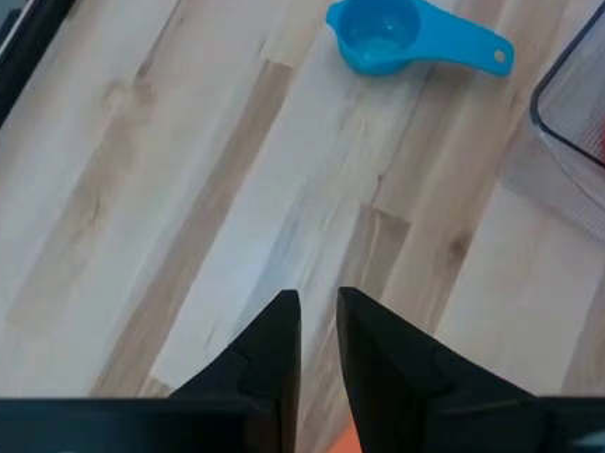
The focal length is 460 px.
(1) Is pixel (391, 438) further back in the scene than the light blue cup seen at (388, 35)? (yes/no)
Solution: no
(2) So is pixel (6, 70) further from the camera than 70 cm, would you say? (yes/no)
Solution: no
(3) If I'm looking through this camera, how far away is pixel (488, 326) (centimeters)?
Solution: 32.4 cm
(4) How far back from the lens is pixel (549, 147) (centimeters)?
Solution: 25.3 cm
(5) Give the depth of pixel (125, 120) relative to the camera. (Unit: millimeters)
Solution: 378 mm
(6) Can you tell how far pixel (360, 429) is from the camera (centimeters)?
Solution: 8.7 cm
